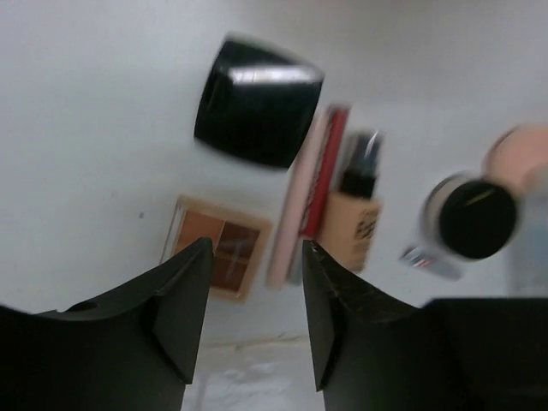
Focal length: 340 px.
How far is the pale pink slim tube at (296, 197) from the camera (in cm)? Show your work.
Real span: about 13.3 cm
Edge pixels: (273, 288), (319, 114)
Span in pixels = sqrt((319 - 273)^2 + (288 - 114)^2) = 180 px
Distance = focal length * real span / span in pixels = 340 * 13.3 / 180 = 25.1 cm
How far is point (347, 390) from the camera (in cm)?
7.1
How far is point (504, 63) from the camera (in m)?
0.235
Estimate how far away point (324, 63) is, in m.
0.216
